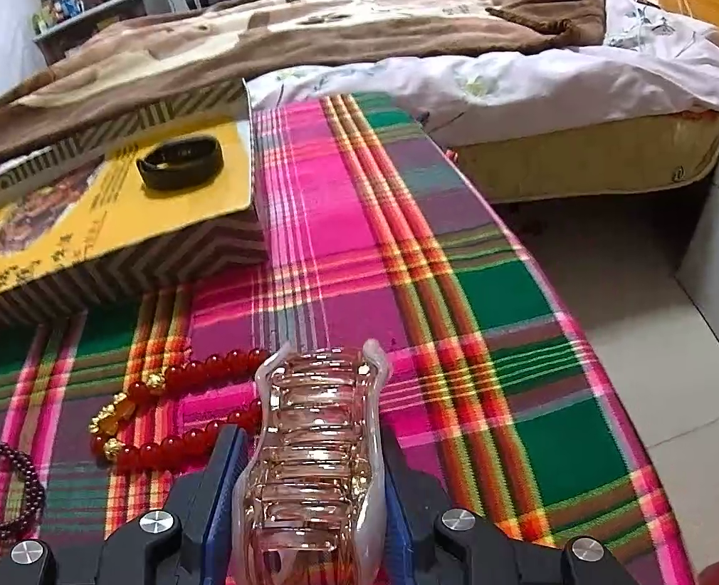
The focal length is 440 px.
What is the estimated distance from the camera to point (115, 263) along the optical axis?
0.20 metres

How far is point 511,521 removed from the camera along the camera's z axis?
0.12 m

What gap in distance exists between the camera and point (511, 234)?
0.736 ft

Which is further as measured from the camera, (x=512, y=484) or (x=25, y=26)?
(x=25, y=26)

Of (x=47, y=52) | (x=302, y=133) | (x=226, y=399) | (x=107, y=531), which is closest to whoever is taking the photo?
(x=107, y=531)

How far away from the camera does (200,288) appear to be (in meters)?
0.22

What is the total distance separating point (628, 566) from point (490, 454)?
0.07 m

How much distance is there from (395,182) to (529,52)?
620 millimetres

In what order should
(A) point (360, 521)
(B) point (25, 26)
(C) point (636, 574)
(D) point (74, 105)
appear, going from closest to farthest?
(A) point (360, 521), (C) point (636, 574), (D) point (74, 105), (B) point (25, 26)

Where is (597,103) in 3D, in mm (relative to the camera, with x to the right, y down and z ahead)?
(407, -319, 609)

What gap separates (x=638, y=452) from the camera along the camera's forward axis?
0.13m

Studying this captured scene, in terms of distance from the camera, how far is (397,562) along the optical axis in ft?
0.23

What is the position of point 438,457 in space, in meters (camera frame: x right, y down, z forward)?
(0.029, 0.057, 0.143)

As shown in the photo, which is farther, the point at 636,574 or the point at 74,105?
the point at 74,105

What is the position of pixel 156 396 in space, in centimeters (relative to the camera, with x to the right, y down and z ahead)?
(-8.6, 4.4, 17.0)

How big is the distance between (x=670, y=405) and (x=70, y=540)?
2.912ft

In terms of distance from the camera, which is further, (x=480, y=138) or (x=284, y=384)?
(x=480, y=138)

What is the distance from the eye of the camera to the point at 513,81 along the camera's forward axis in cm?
59.2

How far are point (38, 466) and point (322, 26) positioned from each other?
3.260 ft

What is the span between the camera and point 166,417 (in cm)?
16.3

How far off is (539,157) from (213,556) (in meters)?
0.73

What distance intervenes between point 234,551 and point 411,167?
0.25 metres

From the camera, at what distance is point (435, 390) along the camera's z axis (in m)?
0.16
